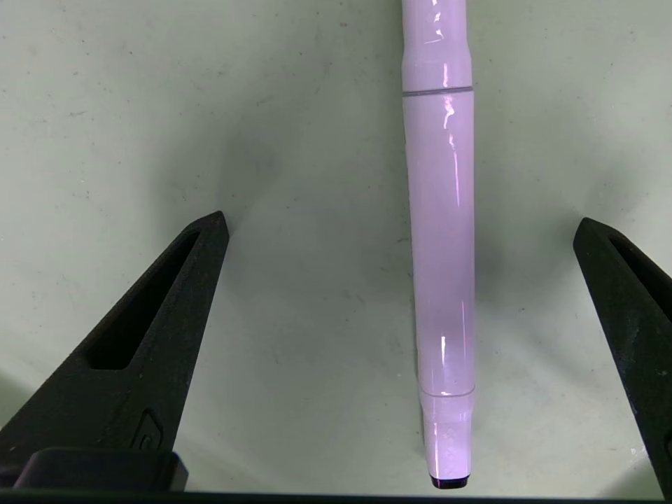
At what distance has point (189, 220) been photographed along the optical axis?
11.2 centimetres

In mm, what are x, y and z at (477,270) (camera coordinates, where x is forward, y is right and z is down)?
(114, 36, 5)

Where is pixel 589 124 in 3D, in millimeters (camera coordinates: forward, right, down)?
(100, 57, -29)

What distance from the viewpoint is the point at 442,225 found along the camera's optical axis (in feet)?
0.329

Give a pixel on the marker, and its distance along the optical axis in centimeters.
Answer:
(439,245), 10.2 centimeters

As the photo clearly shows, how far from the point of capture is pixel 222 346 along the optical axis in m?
0.125

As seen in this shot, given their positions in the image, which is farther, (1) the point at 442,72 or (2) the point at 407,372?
(2) the point at 407,372

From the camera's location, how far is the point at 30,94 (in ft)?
0.336

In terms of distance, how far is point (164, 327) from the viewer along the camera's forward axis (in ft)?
0.261

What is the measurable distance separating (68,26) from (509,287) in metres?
0.116

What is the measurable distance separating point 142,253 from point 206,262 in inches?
1.07

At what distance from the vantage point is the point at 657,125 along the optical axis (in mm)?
99

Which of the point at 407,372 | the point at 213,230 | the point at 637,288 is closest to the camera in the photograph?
the point at 637,288

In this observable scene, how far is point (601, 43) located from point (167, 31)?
9.2 centimetres

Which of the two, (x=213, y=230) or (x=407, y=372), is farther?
(x=407, y=372)

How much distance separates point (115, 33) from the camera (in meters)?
0.097

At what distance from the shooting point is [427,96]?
9.2 centimetres

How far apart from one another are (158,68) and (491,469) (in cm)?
14.3
